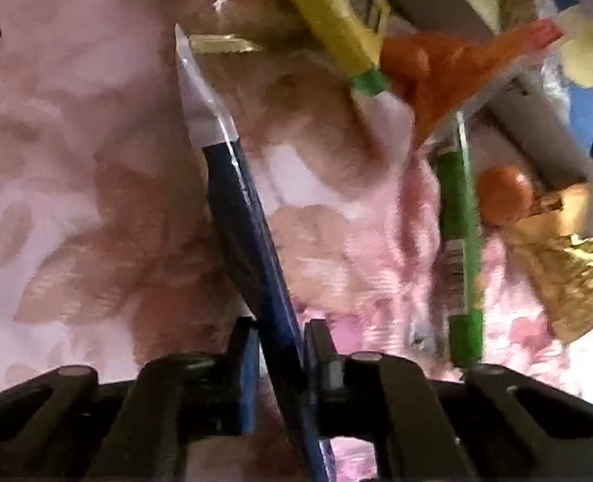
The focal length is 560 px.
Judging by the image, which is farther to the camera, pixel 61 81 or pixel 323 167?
pixel 323 167

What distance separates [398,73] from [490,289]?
0.139 metres

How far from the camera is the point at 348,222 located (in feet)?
0.777

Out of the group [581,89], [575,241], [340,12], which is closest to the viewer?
[340,12]

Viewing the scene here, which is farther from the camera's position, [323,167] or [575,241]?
[575,241]

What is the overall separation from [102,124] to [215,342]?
0.082 metres

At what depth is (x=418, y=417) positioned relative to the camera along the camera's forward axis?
3.23 inches

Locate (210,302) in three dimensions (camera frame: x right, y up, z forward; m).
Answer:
(-0.029, -0.021, 0.188)

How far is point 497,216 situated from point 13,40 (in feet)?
0.846

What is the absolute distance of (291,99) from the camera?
22.7 cm

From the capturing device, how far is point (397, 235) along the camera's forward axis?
0.843ft

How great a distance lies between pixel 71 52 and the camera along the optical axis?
0.543 feet

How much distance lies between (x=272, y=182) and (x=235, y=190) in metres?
0.080

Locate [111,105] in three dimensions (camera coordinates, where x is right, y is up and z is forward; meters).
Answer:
(-0.061, 0.044, 0.174)

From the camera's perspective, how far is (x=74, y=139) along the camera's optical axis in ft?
0.538

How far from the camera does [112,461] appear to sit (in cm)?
6.8

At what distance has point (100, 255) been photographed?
0.165 metres

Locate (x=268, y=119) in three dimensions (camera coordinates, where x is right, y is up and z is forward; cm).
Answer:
(-1.1, 4.8, 21.8)

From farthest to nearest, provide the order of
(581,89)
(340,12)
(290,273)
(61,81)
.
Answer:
(581,89) → (290,273) → (340,12) → (61,81)

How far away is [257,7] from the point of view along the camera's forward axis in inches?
7.48

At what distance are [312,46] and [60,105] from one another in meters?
0.104

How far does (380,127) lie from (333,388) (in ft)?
0.510

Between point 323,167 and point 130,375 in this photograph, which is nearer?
point 130,375
